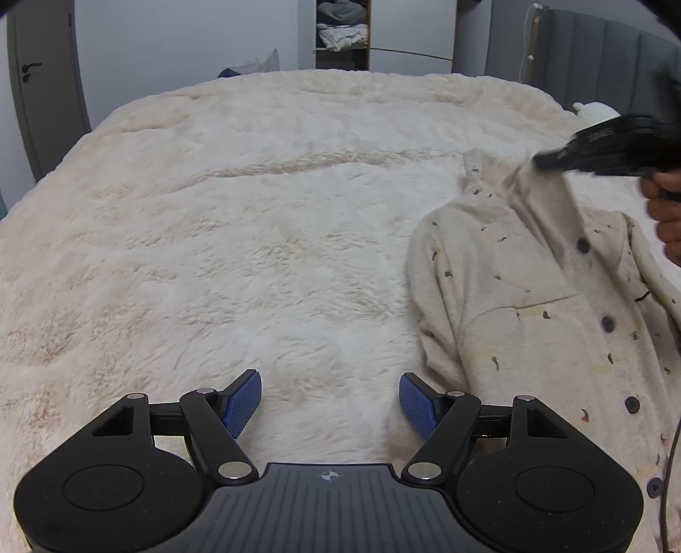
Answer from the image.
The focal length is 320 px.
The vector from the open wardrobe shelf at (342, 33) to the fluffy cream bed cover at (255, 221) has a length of 72.2 inches.
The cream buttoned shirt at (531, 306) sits 7.1 inches from the camera.
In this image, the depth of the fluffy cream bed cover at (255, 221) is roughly 11.2 inches.
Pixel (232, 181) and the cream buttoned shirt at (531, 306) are 12.8 inches apart.
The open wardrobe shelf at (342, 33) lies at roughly 53.3 inches from the camera.
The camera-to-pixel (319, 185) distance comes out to 13.1 inches.
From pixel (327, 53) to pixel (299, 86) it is 38.9 inches.
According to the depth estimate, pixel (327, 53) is 56.9 inches from the camera.
